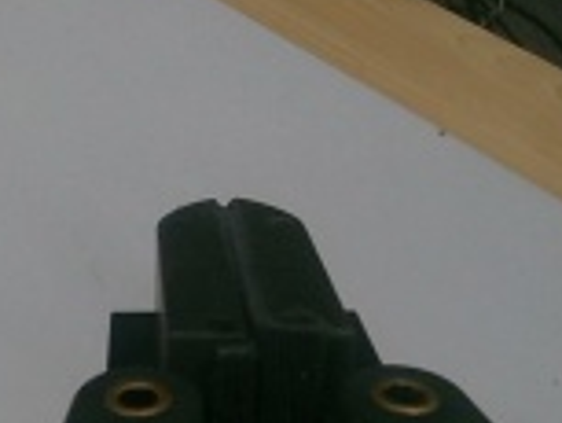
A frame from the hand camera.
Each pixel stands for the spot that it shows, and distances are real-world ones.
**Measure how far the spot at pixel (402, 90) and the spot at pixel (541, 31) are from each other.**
129.9 centimetres

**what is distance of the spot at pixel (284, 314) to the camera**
7.9 centimetres

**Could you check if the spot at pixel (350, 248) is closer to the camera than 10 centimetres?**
No

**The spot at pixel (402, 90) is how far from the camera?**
31.3 centimetres

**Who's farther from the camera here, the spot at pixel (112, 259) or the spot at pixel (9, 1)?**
The spot at pixel (9, 1)

